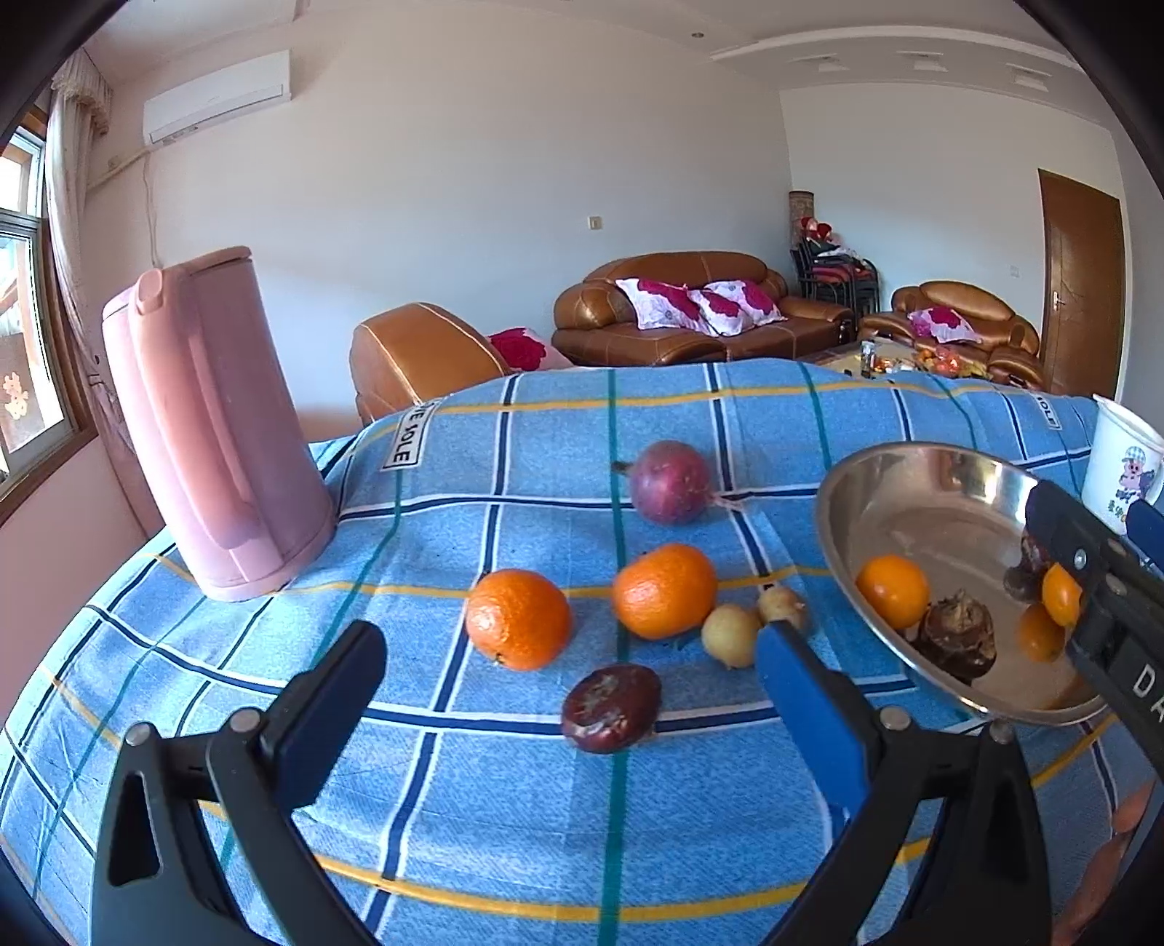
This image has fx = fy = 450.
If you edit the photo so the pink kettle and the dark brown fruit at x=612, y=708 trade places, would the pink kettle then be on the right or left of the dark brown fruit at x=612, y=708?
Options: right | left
right
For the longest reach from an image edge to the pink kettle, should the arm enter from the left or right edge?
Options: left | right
right
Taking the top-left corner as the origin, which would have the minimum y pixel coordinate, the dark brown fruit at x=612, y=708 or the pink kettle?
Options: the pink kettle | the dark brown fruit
the pink kettle
